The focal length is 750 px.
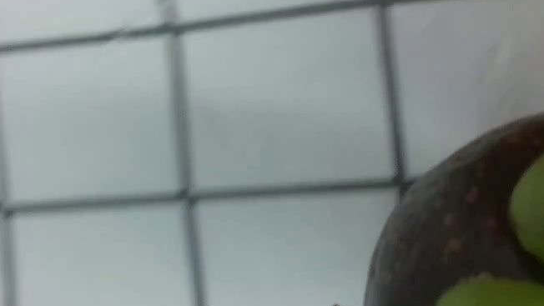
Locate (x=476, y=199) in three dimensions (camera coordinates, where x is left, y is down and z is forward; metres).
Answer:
(-0.028, 0.006, 0.102)

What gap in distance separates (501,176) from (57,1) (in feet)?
0.394

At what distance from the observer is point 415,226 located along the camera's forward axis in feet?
0.358

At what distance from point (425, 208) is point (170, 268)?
78 millimetres

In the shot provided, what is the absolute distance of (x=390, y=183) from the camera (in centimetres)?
16.0

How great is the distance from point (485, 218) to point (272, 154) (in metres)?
0.073

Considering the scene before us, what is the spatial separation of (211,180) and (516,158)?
0.081 m

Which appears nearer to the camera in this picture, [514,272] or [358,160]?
[514,272]

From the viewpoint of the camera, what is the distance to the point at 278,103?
16.6 cm

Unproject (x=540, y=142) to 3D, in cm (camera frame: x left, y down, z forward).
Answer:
(-3.7, -0.1, 10.4)

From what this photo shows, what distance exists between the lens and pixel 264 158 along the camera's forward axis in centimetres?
16.6

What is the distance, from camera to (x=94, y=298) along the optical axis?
0.174 metres

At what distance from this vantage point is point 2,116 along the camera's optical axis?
182 mm

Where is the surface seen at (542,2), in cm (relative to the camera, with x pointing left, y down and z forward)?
(-5.5, -3.1, 15.4)

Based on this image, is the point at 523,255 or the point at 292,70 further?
the point at 292,70

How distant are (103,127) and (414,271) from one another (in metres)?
0.095

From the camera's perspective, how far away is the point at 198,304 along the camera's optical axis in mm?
168

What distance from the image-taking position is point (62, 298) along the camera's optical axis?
0.577 feet

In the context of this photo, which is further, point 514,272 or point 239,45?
point 239,45

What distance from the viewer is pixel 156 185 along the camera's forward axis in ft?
0.564

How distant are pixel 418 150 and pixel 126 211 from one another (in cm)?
6.7
